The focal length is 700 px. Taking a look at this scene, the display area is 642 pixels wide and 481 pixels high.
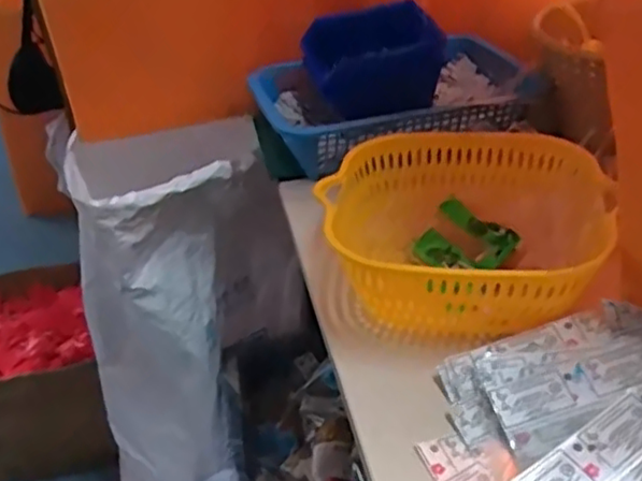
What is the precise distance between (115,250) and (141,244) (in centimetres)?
3.4

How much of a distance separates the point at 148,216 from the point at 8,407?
23.39 inches

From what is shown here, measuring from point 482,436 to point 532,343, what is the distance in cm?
7.2

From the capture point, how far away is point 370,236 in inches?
22.73

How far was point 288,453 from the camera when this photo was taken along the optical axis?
0.821 meters

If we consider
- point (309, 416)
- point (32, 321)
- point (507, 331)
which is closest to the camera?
point (507, 331)

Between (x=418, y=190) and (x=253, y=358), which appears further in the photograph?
(x=253, y=358)

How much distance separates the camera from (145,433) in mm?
1073

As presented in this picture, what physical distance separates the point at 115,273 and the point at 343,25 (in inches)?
14.83

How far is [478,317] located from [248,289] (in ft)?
1.872

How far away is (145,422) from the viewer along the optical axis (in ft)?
3.473

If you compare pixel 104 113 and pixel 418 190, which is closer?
pixel 418 190

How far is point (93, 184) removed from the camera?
2.674 ft

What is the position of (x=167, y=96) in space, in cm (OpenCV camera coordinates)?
(-20.9, -19.7, 93.8)

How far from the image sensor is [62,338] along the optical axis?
1.206 meters

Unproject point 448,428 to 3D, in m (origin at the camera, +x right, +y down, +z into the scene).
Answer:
(0.078, 0.116, 0.431)

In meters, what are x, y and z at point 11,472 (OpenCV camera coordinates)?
(-0.575, 0.433, 1.265)

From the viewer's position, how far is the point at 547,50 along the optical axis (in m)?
0.734

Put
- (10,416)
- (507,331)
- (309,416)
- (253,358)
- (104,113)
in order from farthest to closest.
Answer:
(10,416)
(253,358)
(104,113)
(309,416)
(507,331)

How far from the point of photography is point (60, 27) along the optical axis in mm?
760

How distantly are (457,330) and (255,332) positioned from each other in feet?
1.830

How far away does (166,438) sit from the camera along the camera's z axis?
1067mm
